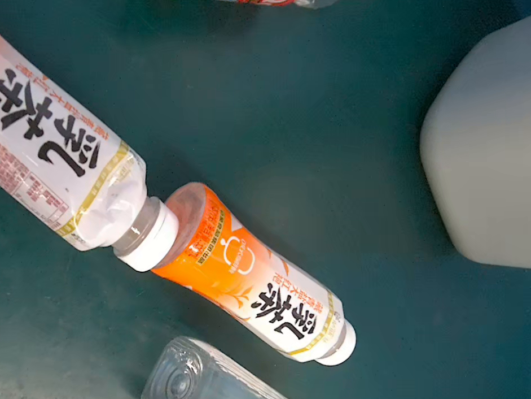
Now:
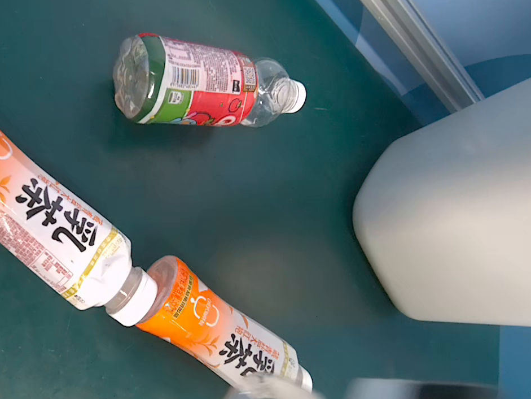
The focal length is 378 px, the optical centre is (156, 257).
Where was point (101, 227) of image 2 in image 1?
[106, 143]
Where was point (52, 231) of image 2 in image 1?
[39, 148]
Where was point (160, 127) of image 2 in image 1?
[188, 3]
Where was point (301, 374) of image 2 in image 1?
[345, 331]
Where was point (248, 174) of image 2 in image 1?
[298, 77]
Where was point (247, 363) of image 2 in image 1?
[284, 317]
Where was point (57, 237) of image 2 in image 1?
[46, 156]
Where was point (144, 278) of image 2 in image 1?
[162, 212]
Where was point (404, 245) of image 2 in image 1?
[485, 174]
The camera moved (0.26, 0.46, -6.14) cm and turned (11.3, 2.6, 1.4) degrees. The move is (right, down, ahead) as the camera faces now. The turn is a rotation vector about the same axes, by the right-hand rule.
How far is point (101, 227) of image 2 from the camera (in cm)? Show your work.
Match in image 1: (106, 143)
Lens distortion: small, but non-square pixels can throw off triangulation
Depth ≈ 25.3 cm
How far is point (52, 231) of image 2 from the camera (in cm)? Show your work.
Match in image 1: (39, 148)
Lens distortion: small, but non-square pixels can throw off triangulation
Depth ≈ 23.8 cm
